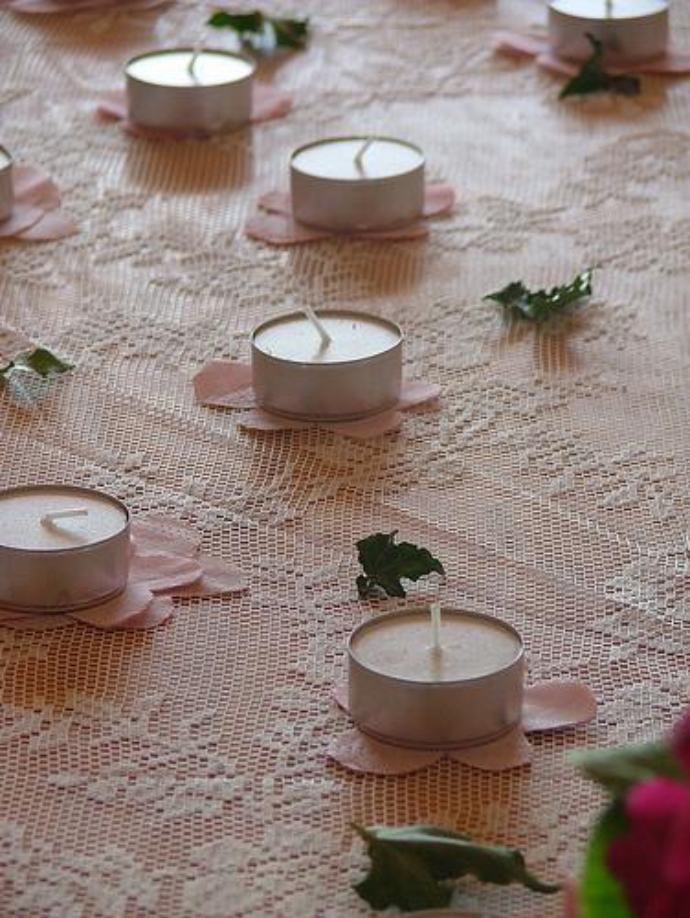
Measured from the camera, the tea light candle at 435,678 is sixty-six centimetres away.
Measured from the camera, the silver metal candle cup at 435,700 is sixty-five centimetres away.
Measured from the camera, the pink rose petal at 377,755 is sixty-six centimetres away.
